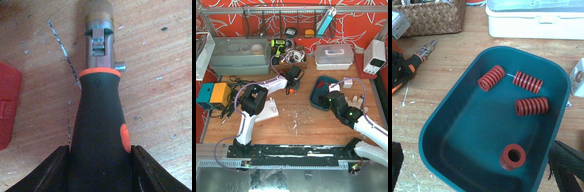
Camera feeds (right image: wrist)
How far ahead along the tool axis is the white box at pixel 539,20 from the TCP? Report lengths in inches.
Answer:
approx. 12.3in
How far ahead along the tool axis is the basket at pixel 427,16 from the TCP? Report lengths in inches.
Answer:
approx. 13.4in
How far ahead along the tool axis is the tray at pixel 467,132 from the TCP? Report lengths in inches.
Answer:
approx. 5.7in
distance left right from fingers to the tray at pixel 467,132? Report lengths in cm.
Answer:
left by 1.5cm
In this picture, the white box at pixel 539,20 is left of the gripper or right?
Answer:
right
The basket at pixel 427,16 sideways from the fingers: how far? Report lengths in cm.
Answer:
left by 11.9cm
